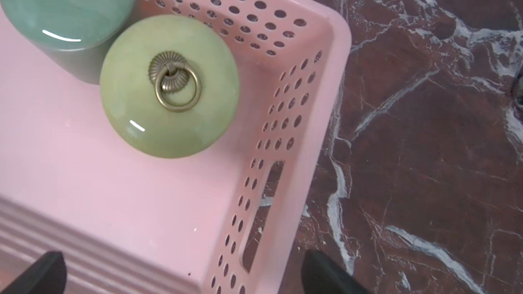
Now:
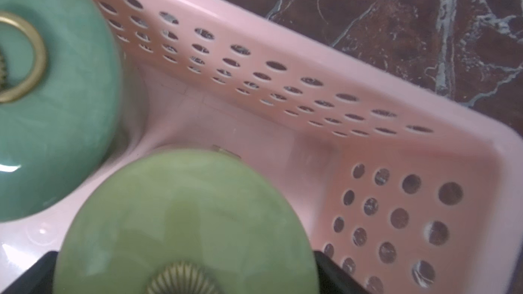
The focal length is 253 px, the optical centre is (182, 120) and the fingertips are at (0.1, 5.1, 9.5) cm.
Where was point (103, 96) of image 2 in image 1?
out of view
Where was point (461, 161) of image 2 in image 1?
[320, 38]
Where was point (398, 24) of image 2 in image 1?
out of view
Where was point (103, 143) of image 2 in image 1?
[127, 8]
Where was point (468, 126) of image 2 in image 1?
[318, 11]
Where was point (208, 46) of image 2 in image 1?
out of view
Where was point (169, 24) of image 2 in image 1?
out of view
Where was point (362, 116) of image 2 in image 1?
[273, 23]
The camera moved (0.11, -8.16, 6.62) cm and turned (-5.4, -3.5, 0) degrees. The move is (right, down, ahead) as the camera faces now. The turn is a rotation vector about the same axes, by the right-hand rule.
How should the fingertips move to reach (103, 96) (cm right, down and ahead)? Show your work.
Same point in image 1: out of view, so can't triangulate
Estimated depth: about 7.7 cm
Right of the camera = (x - centre x) * depth / focal length = (103 - 182) * 7.7 / 253 = -2.4 cm
Down from the camera = (y - centre y) * depth / focal length = (96 - 120) * 7.7 / 253 = -0.7 cm
Offset = (right, down, depth) - fingertips = (-2.4, -0.7, 7.7) - (0.1, 5.1, 9.5) = (-2.5, -5.8, -1.8) cm
Between the fingers? no
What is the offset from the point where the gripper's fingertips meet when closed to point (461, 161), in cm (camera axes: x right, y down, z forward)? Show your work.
Same point in image 1: (320, 38)
Lens distortion: small, but non-square pixels can throw off triangulation
Estimated depth: about 9.3 cm
Right of the camera = (x - centre x) * depth / focal length = (461 - 182) * 9.3 / 253 = 10.3 cm
Down from the camera = (y - centre y) * depth / focal length = (161 - 120) * 9.3 / 253 = 1.5 cm
Offset = (right, down, depth) - fingertips = (10.3, 1.5, 9.3) - (0.1, 5.1, 9.5) = (10.2, -3.6, -0.2) cm
Between the fingers? no
